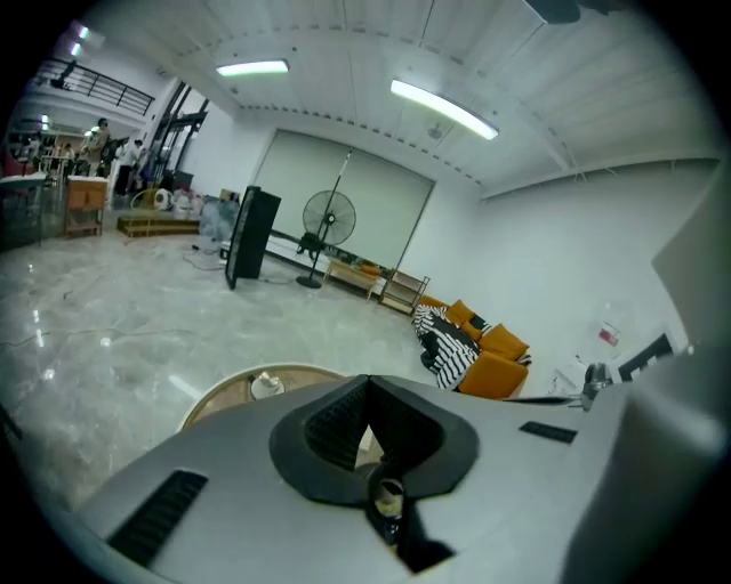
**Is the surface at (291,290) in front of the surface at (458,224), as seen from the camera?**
Yes.

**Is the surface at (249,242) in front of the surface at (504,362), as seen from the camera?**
No.

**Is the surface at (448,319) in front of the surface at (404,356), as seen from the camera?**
No.

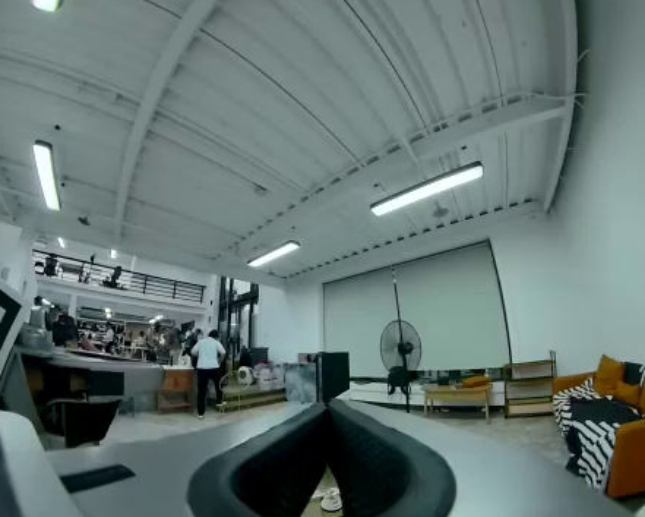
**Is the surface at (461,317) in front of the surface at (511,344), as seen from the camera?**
No.

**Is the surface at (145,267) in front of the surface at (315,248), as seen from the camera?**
No.

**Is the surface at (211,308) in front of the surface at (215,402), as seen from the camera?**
No.

